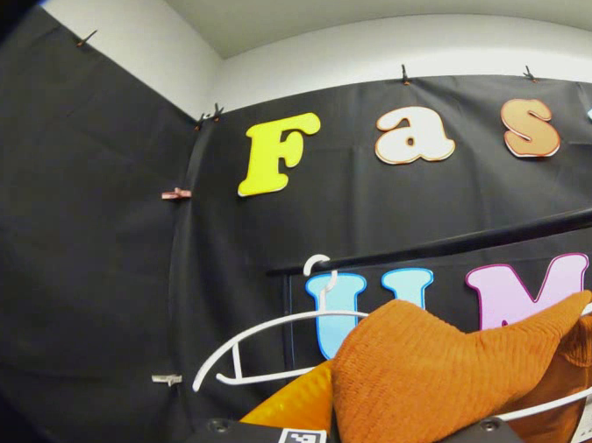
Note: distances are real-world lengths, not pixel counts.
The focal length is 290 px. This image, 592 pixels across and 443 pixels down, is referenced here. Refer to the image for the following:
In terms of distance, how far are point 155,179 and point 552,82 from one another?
1.555 metres

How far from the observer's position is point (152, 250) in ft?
2.940

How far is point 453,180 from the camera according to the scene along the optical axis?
65.3cm

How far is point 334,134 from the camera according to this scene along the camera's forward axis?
0.862 metres

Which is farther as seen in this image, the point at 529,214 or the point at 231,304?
the point at 231,304

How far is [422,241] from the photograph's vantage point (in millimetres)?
643

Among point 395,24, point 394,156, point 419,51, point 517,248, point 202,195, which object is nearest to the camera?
point 517,248

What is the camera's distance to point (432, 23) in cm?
140.7

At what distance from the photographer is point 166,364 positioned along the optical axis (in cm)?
79.1

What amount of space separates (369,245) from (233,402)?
2.365 ft

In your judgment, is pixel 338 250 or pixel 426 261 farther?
pixel 338 250

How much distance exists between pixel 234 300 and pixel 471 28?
2.352 m

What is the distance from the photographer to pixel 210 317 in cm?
84.0

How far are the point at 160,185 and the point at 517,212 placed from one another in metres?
1.168

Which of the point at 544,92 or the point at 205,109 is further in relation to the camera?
the point at 205,109

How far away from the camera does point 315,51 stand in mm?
1711

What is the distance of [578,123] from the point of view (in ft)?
1.648

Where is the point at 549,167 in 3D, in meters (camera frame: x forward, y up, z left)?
(0.533, 0.182, -0.695)

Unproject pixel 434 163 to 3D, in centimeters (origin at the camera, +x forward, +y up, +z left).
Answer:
(69.1, 18.8, -37.6)

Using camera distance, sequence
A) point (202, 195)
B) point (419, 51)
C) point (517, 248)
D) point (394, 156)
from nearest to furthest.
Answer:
point (517, 248), point (394, 156), point (202, 195), point (419, 51)

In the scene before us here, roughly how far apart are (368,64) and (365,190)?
4.154ft

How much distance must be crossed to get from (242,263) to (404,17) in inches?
90.69

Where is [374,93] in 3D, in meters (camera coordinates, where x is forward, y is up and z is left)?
(0.867, 0.519, -0.256)
